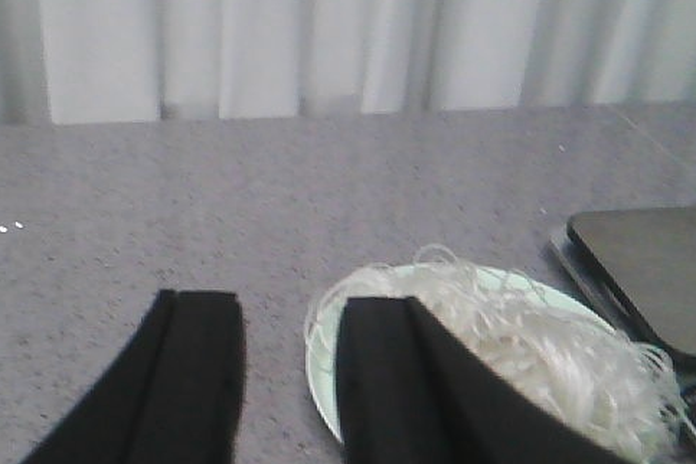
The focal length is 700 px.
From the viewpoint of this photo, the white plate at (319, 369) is 393 mm away.
